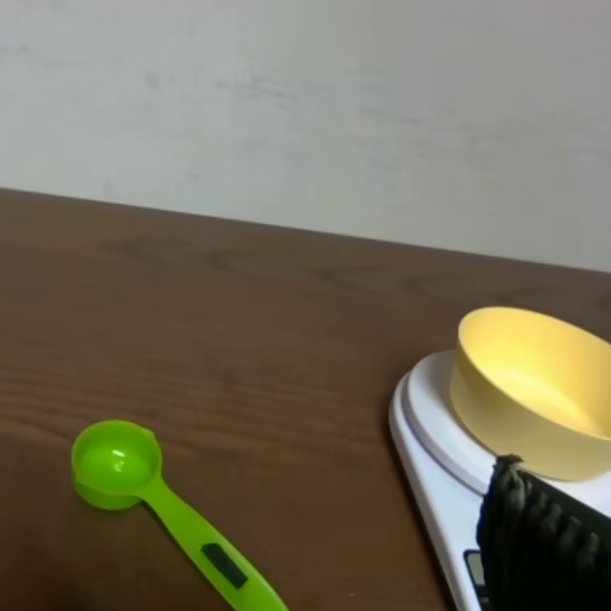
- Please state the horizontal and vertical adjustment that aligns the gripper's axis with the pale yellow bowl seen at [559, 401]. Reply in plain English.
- Go 217 millimetres right and 143 millimetres down.
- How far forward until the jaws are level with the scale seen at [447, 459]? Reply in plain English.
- About 171 millimetres.
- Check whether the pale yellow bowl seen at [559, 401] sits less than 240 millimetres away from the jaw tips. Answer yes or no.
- No
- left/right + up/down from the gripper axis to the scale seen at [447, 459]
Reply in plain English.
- It's 123 millimetres right and 143 millimetres down.
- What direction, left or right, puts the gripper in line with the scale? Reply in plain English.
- From what I can see, right.
